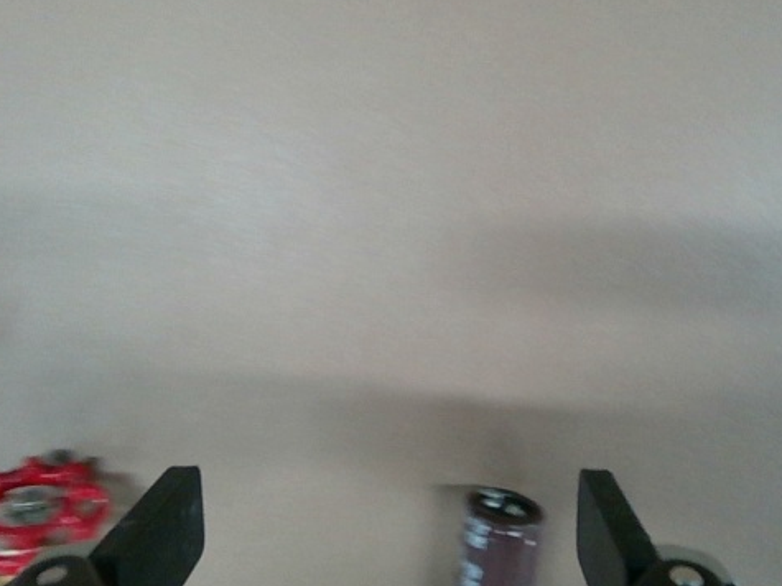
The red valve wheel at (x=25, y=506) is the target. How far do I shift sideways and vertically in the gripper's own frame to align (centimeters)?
13.8 cm left, 3.3 cm down.

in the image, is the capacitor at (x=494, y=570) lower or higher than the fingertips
Lower.

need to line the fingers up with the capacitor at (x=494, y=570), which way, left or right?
Right.

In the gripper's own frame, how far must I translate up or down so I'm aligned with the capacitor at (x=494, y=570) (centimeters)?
5.5 cm down.

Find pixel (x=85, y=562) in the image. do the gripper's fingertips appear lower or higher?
Higher.

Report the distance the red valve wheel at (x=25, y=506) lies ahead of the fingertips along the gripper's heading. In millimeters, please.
65 mm.

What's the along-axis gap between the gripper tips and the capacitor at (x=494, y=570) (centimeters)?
6.1 cm.

